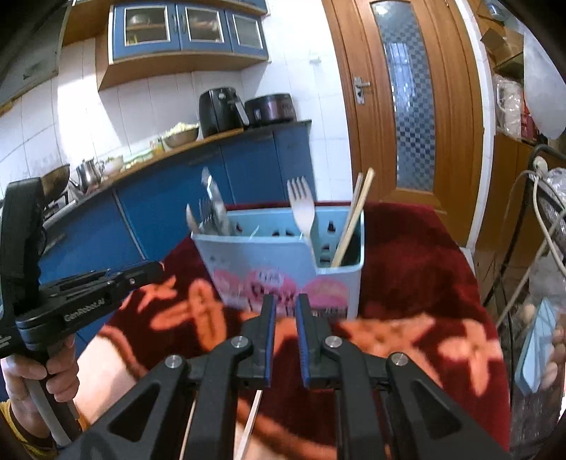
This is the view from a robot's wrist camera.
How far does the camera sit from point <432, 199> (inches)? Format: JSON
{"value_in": 44}

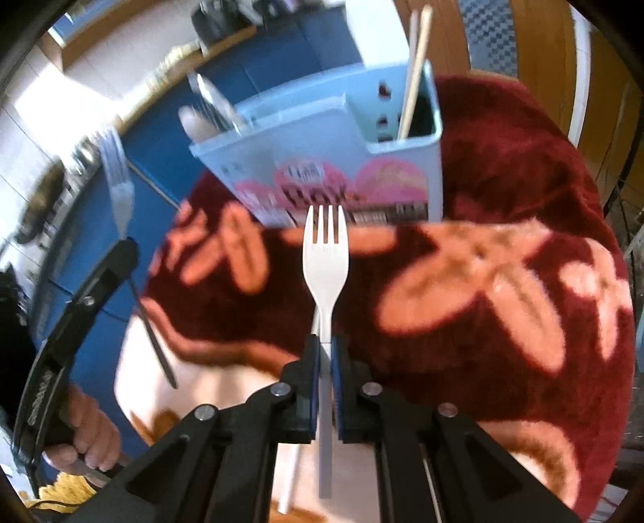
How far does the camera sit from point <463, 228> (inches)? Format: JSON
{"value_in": 6}

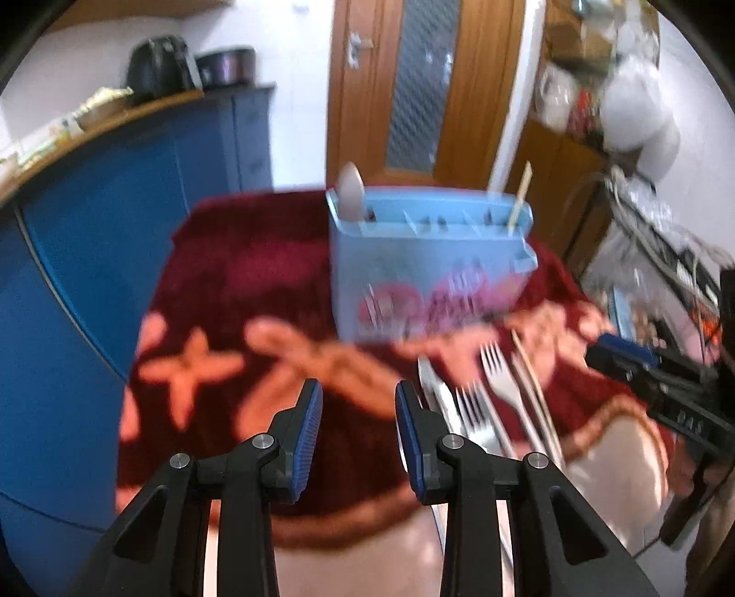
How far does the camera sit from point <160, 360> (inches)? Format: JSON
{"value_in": 8}

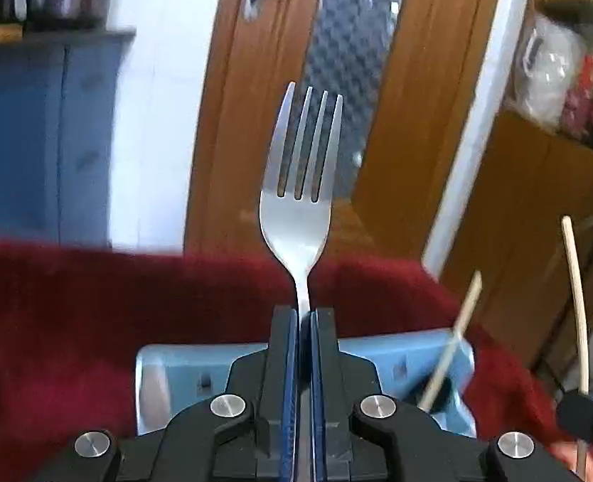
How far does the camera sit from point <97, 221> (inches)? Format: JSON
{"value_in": 56}

